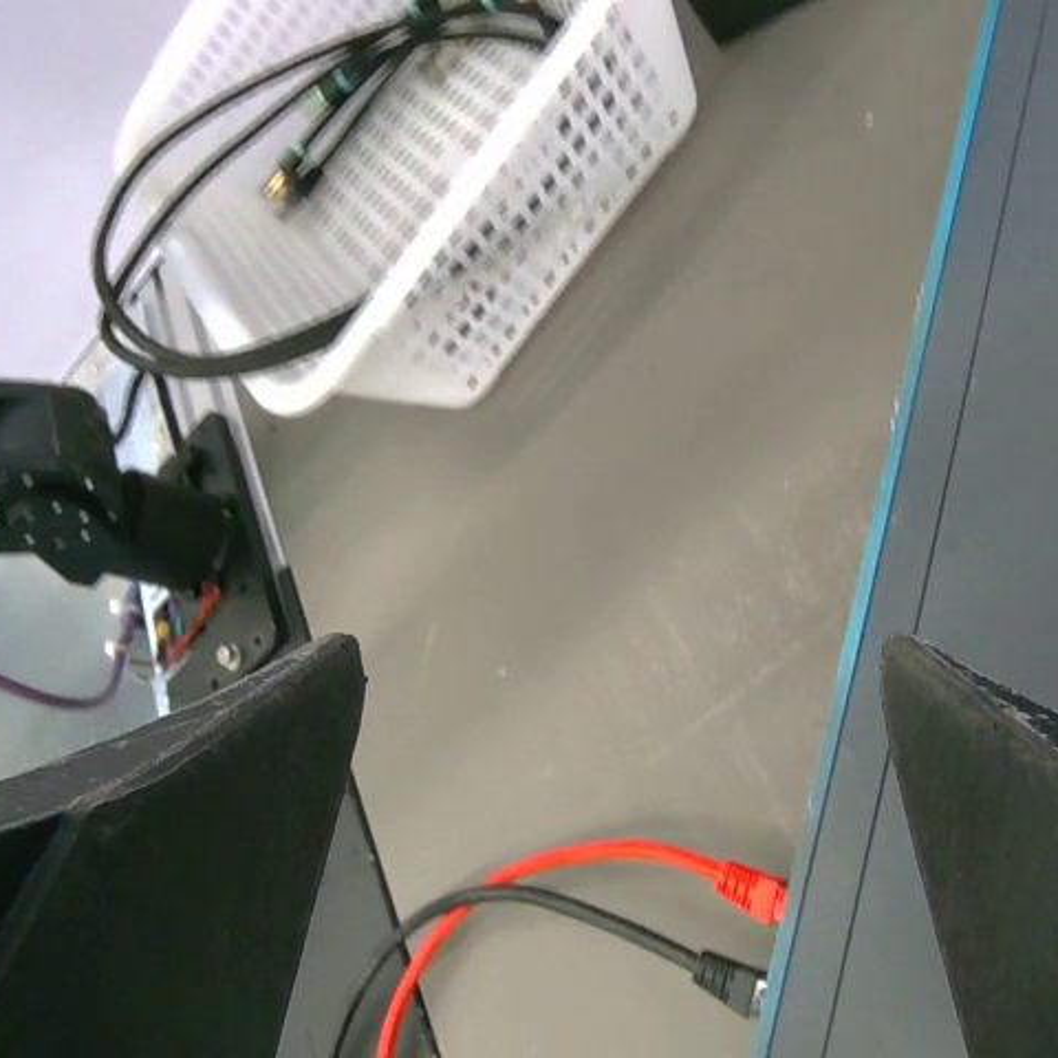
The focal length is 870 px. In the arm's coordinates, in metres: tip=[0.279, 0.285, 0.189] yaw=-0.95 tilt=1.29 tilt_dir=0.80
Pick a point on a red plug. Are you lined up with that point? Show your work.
Red plug: pixel (743, 887)
Spot straight below the gripper: (853, 742)
Error right in the picture: about -0.043 m
Error up in the picture: about -0.041 m
Picture right, in the arm's axes = (cos(yaw), sin(yaw)) = (cos(-0.95), sin(-0.95)) = (0.582, -0.813)
Picture up, in the arm's axes = (-sin(yaw), cos(yaw)) = (0.813, 0.582)
Move = error right * picture right + error up * picture up = -0.043 * (0.582, -0.813) + (-0.041) * (0.813, 0.582) = (-0.058, 0.011) m
Goal = tip + move = (0.279, 0.285) + (-0.058, 0.011) = (0.221, 0.296) m
Length of the move = sqrt((-0.058)^2 + 0.011^2) = 0.059 m
Lined up (within 0.02 m)? 0.059 >= 0.02, so no
